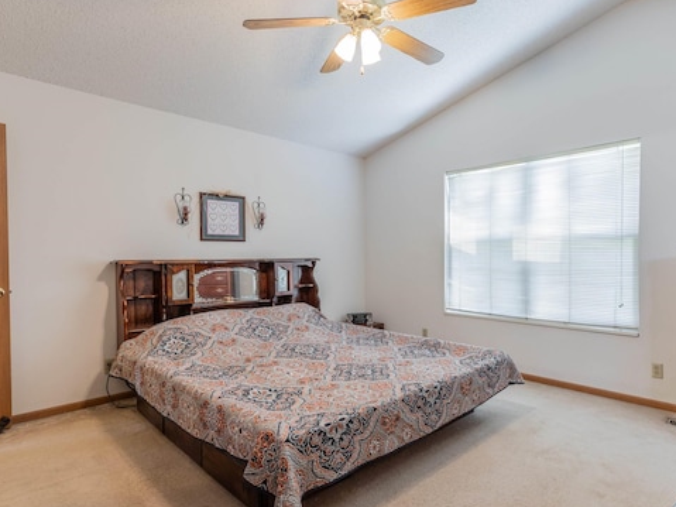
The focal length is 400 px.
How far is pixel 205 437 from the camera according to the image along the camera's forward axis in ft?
6.84

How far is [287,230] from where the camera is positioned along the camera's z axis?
465 centimetres

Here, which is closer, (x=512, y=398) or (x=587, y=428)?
(x=587, y=428)

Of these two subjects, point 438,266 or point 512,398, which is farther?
point 438,266

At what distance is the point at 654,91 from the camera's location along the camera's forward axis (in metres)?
3.07

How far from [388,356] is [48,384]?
2636mm

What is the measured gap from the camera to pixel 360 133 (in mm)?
4743

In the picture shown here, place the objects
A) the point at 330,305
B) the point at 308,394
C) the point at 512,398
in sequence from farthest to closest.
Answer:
the point at 330,305 → the point at 512,398 → the point at 308,394

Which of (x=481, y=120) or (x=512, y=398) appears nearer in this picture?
(x=512, y=398)

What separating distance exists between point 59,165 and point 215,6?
5.71 feet

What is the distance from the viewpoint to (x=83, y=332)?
3414 millimetres

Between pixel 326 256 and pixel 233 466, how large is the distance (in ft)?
10.5

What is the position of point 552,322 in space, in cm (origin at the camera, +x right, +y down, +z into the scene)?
(203, 66, 365)

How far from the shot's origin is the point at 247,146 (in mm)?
4347

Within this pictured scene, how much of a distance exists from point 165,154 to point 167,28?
1.21m

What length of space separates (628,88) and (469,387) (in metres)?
2.78

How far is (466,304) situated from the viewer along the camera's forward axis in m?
4.39

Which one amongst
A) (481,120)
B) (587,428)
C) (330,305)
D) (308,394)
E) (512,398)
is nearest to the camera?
(308,394)

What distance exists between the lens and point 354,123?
447cm

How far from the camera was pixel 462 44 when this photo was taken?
11.1 feet

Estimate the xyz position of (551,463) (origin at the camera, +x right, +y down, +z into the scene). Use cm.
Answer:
(126, 125, 225)

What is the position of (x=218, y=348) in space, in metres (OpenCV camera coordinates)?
(-0.91, 0.73, 3.16)

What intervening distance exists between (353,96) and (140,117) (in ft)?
6.24
